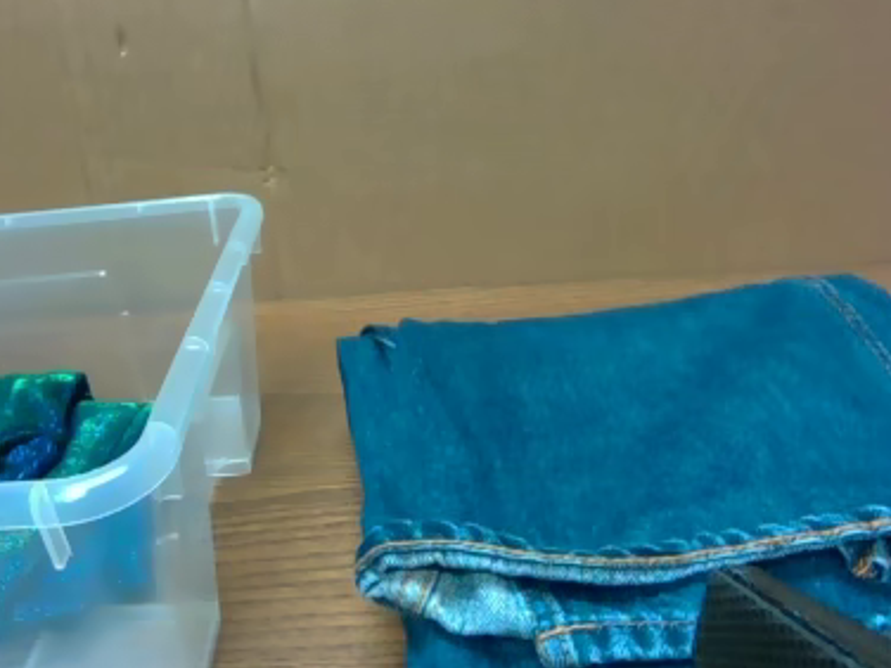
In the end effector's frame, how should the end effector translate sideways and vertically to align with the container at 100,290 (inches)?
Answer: It's 5.8 in to the left and 4.0 in down in the gripper's frame.
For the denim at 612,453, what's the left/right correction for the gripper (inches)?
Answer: It's 4.7 in to the right.
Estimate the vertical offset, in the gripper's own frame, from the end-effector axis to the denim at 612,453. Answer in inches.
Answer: The TCP, moving up or down in the gripper frame to center on the denim at 612,453, needs to go 4.7 in down.
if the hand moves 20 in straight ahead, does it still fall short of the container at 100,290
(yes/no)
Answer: no
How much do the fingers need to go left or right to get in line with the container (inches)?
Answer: 5.8 in to the left, more or less.
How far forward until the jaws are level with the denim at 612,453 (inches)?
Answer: Around 8.3 in to go.
